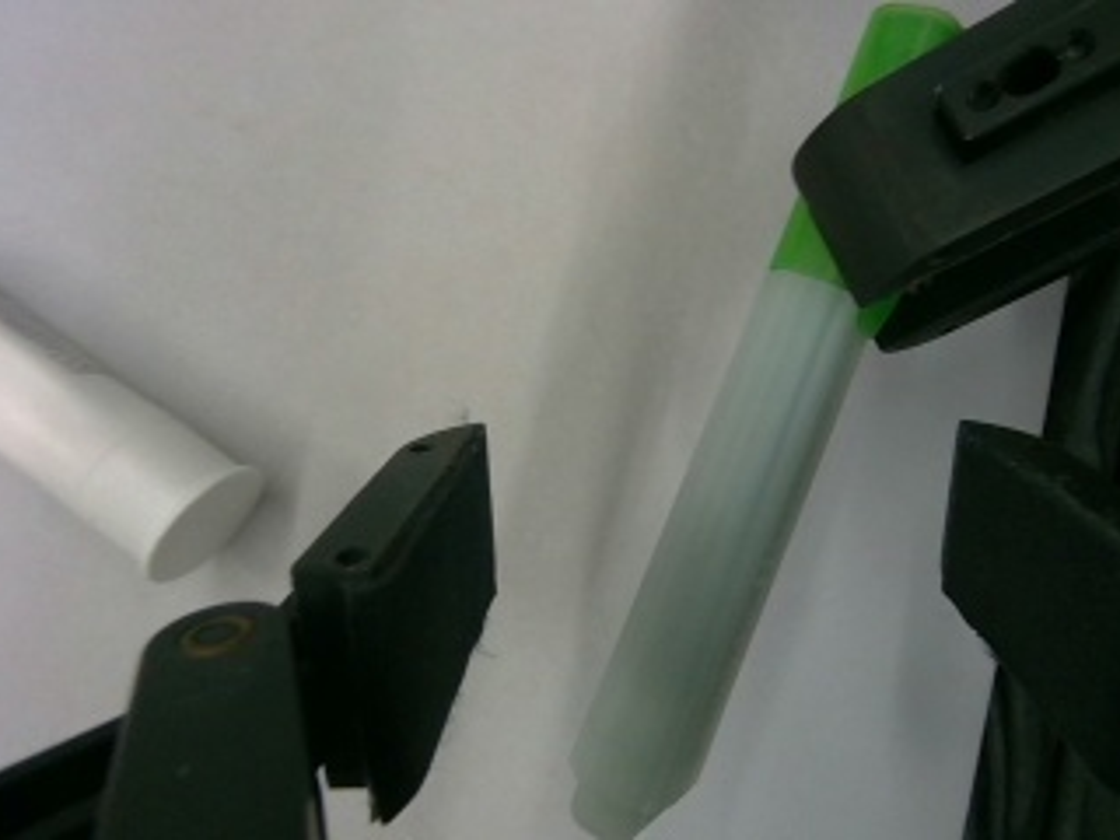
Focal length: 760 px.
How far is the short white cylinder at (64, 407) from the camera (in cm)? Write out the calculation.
True size ≈ 2.4 cm
Endpoints: (22, 467), (97, 361)
Size in the image = √((97 - 22)² + (467 - 361)²) = 130 px
Distance from the camera = focal length × true size / size in the image = 760 × 2.4 / 130 = 14.0 cm
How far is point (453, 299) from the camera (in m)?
0.17
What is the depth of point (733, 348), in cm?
16.8
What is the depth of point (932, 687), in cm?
16.6
